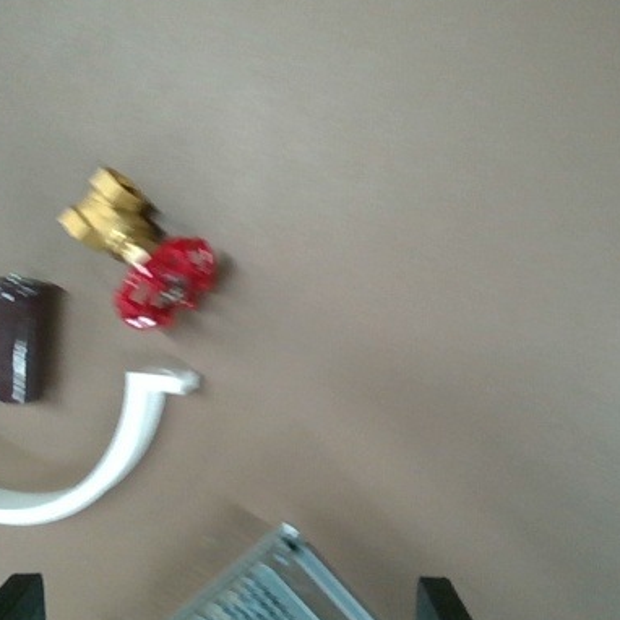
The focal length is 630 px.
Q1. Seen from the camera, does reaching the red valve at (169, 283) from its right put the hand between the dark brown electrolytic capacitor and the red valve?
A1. no

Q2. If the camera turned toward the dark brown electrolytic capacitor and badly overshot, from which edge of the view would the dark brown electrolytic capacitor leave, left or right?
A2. right

